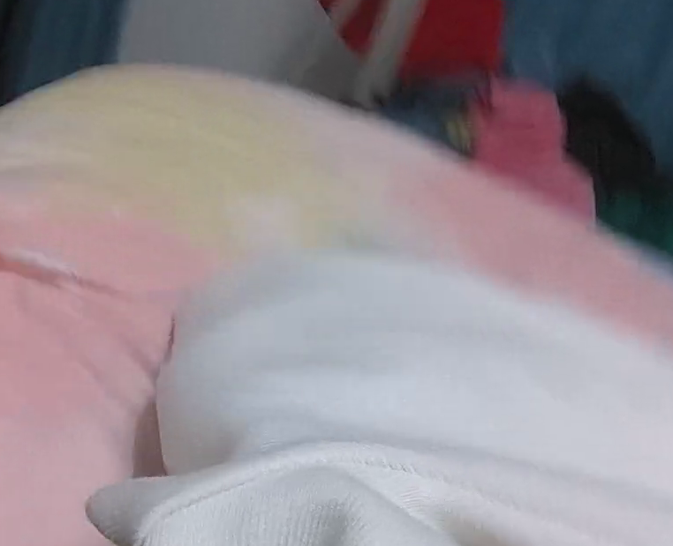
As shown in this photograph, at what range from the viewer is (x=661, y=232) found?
136.2 centimetres

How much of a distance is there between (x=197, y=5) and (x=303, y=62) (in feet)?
1.08

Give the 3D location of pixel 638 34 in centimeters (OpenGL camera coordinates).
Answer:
(84.8, 67.7, -161.1)

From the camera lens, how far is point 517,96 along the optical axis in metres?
1.53

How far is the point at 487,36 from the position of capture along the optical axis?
4.382 feet

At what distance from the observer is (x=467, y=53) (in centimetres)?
135.5

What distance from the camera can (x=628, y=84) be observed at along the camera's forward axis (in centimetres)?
167.6

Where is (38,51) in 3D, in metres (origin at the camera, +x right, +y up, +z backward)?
(-0.795, 0.650, -1.641)

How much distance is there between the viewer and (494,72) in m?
1.37

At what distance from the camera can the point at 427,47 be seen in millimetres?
1361

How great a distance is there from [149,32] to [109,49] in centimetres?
12.9

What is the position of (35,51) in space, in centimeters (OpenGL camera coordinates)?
(-80.3, 65.2, -164.1)

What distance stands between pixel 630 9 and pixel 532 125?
52.1 cm

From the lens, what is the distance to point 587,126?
157.2 centimetres

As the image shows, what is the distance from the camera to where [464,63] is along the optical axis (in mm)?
1366
